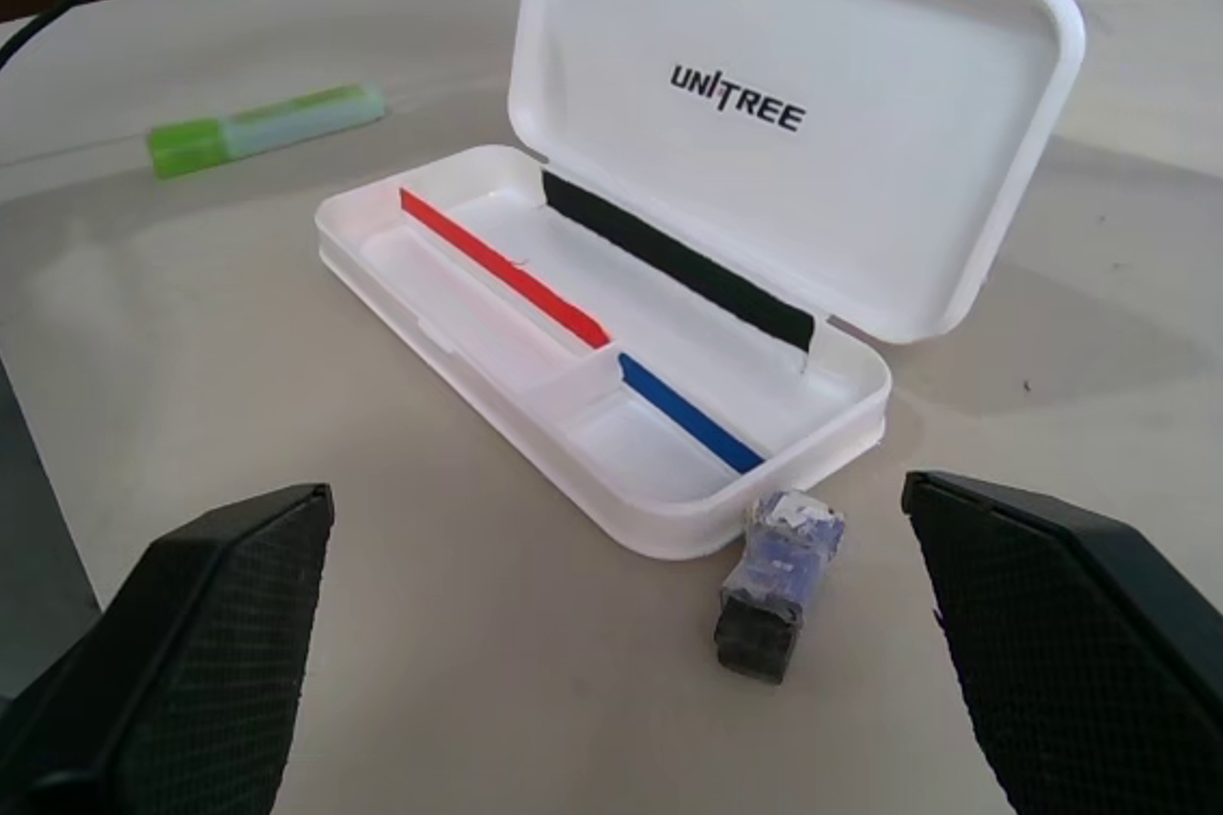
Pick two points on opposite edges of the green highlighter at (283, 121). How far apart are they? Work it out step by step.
Physical size: about 10.8 cm
Opposite edges: (152, 155), (382, 97)
Size in the image = sqrt((382 - 152)^2 + (155 - 97)^2) = 237 px
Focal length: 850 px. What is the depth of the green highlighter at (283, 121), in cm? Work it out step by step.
Distance = focal length * physical size / size in the image = 850 * 10.8 / 237 = 38.7 cm
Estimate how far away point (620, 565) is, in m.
0.193
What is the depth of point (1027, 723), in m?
0.077
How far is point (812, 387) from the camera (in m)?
0.230
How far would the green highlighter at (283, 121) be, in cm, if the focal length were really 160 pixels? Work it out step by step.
Distance = focal length * physical size / size in the image = 160 * 10.8 / 237 = 7.3 cm
